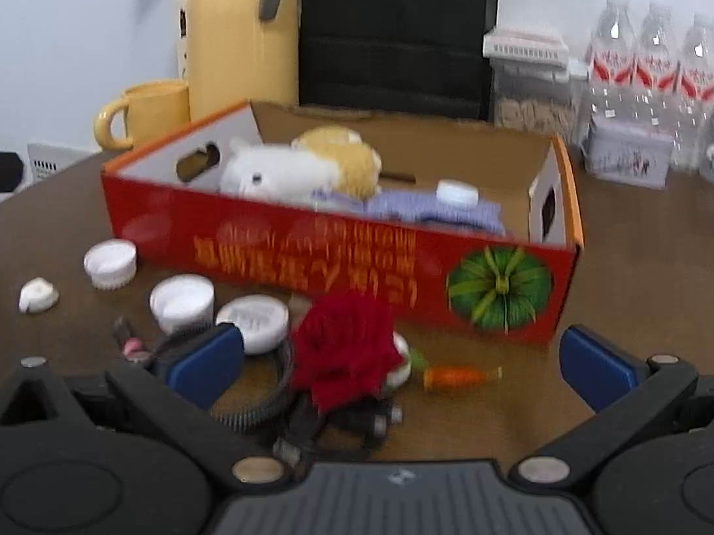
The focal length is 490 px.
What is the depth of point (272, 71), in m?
0.53
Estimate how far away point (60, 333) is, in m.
0.25
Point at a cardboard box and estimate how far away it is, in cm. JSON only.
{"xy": [443, 276], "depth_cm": 26.9}
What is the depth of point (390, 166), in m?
0.50
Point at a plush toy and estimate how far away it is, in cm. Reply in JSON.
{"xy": [338, 144], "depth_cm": 36.8}
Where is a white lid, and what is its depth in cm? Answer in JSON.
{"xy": [458, 194], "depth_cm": 33.8}
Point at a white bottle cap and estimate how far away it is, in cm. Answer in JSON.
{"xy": [262, 318], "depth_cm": 25.1}
